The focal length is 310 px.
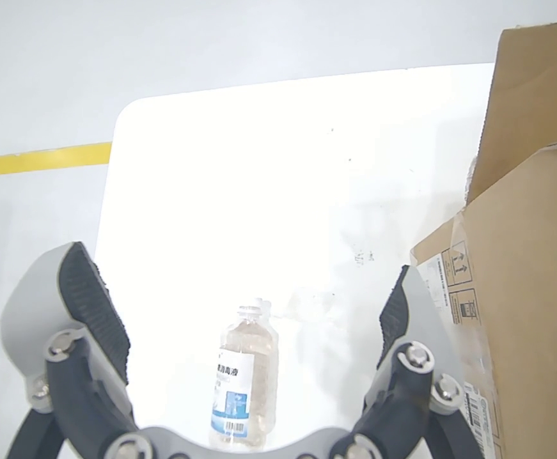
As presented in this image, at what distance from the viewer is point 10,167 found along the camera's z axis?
1.303 m

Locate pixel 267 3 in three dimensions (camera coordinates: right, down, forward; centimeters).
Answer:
(-4.7, -96.6, 134.8)

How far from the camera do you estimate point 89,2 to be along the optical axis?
4.944 ft

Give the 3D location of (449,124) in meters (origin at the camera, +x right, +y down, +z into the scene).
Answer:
(0.233, -0.144, 0.447)

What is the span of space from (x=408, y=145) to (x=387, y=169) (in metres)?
0.045

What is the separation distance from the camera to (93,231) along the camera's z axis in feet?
3.803

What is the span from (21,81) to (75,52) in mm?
336

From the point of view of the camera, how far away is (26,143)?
1328 millimetres

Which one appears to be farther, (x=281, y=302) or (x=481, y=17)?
(x=481, y=17)

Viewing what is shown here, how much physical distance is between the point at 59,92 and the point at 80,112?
19.8 cm

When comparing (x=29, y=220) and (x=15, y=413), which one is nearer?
(x=15, y=413)

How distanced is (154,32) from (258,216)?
1402 mm

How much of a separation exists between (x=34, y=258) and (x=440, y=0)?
192.9 centimetres

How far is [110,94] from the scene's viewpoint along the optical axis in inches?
52.41

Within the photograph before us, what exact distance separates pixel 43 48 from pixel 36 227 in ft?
3.232

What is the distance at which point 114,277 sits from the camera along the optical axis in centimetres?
44.5

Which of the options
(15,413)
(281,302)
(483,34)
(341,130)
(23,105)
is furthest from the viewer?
(23,105)

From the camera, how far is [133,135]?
0.512 m

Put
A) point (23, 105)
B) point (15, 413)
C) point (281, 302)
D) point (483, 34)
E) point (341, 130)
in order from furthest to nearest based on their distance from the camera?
point (23, 105), point (483, 34), point (15, 413), point (341, 130), point (281, 302)

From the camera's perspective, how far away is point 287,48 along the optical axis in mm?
1274

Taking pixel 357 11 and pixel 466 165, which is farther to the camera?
pixel 357 11

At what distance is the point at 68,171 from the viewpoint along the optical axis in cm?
125.2

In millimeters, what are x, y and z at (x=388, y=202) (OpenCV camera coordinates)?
(146, -36, 429)
